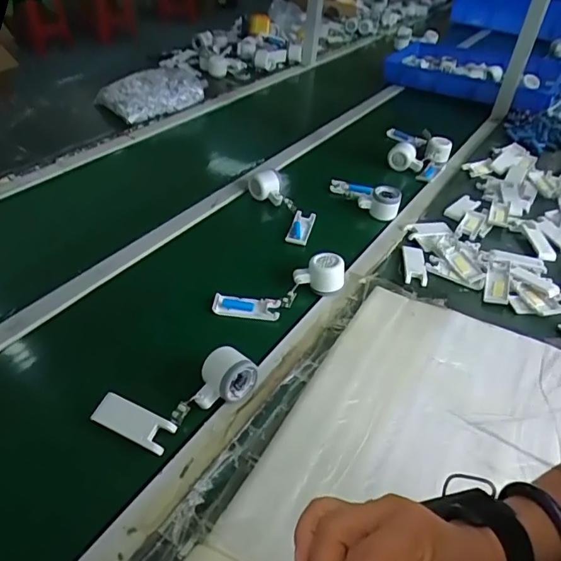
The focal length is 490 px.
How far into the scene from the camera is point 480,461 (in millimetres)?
609

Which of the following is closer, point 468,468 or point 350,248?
point 468,468

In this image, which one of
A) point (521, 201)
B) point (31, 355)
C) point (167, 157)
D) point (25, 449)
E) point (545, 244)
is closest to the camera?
point (25, 449)

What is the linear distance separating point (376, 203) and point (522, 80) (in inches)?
49.07

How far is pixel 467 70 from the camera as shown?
192.6 cm

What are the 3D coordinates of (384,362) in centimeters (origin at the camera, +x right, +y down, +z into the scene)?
(15.4, 12.1, 71.9)

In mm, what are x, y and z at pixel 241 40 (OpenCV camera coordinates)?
(-132, -801, 1627)

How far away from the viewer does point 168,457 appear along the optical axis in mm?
578

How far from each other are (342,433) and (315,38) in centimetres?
150.4

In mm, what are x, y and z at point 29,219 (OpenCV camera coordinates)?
(-472, -115, 917)

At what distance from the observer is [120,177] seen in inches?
47.44

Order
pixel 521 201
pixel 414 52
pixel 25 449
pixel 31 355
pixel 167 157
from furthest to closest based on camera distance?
pixel 414 52
pixel 167 157
pixel 521 201
pixel 31 355
pixel 25 449

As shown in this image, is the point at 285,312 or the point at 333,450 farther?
the point at 285,312

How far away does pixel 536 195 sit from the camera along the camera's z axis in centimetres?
116.9

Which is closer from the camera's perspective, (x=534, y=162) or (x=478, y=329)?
(x=478, y=329)

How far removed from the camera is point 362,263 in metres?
0.892

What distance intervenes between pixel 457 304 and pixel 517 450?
27.2cm

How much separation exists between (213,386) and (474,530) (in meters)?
0.378

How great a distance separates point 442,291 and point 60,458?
642mm

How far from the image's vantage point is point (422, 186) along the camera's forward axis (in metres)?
1.179

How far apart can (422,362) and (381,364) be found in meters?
0.066

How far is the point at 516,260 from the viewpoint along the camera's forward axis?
93.2 centimetres

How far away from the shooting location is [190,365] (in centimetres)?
70.3
